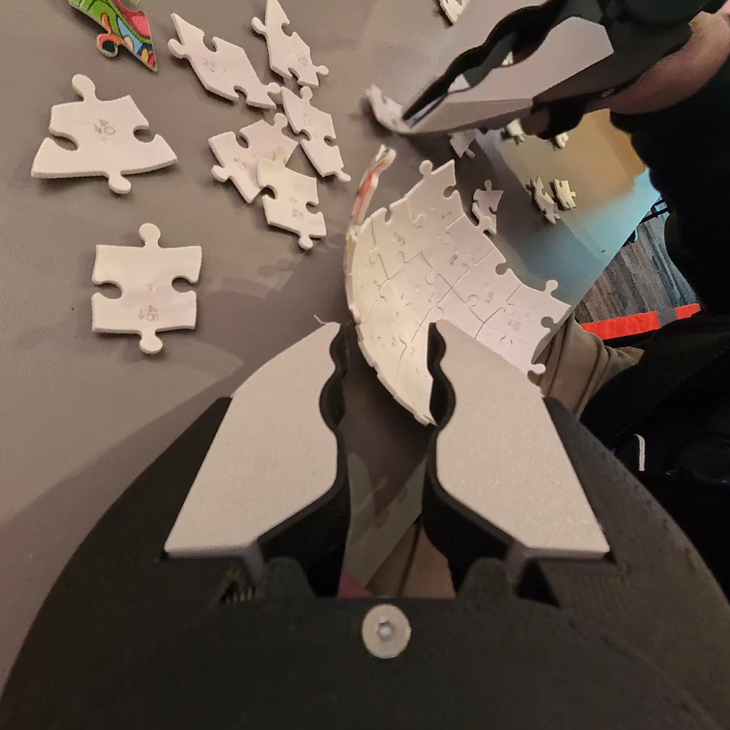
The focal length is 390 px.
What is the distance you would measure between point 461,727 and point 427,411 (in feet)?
0.374

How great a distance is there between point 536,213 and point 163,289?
28.2 cm

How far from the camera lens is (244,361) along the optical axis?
136 mm

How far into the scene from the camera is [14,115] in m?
0.114

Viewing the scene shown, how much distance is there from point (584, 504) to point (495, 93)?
20.8 centimetres

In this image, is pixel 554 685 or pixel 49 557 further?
pixel 49 557

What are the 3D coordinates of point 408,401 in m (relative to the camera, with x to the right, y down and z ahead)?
(0.018, 0.014, 0.152)

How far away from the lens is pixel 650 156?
28.6 centimetres

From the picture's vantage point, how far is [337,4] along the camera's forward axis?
213 mm

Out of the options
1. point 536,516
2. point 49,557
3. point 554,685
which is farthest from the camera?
point 49,557

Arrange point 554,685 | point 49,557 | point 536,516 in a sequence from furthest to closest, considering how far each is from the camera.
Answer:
point 49,557 > point 536,516 > point 554,685

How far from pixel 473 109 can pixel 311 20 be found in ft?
0.304

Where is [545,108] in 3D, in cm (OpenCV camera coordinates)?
(9.4, -13.3, 19.5)

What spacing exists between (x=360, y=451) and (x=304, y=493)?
8.4 centimetres

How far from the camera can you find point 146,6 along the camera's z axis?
14.6 cm

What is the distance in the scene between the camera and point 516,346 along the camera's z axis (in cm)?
18.8

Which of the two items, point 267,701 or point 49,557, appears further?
point 49,557

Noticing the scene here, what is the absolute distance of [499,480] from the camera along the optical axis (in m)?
0.072

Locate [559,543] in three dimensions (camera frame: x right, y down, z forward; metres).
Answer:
(0.031, 0.028, 0.061)

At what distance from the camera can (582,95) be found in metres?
0.186

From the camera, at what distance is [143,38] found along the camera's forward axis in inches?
5.40

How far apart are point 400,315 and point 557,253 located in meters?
0.208

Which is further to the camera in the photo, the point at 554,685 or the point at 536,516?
the point at 536,516
